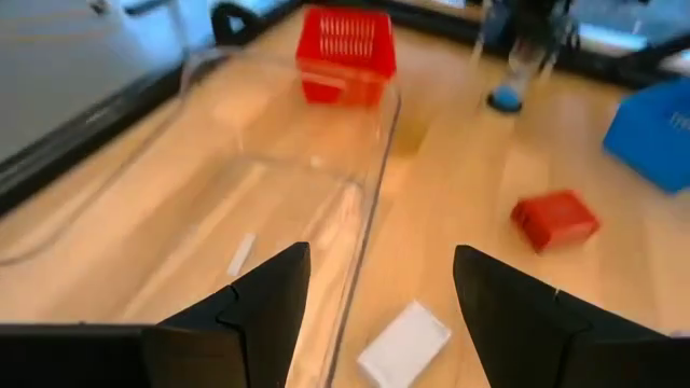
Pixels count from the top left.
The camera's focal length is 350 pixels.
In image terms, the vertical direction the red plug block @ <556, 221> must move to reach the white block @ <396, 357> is down.
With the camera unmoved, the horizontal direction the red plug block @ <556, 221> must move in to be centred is left.
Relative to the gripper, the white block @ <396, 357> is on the right.
